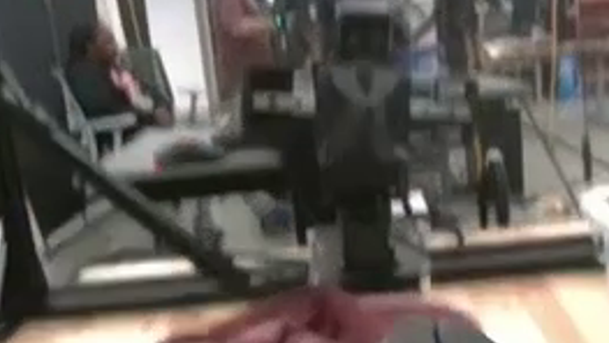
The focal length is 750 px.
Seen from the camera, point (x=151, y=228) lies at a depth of 30.0 inches.
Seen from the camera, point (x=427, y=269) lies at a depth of 29.6 inches.
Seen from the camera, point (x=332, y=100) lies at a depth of 22.9 inches.
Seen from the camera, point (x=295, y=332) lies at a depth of 24.0 inches.
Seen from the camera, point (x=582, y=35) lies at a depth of 162.8 inches.
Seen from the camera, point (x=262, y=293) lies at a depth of 30.5 inches.
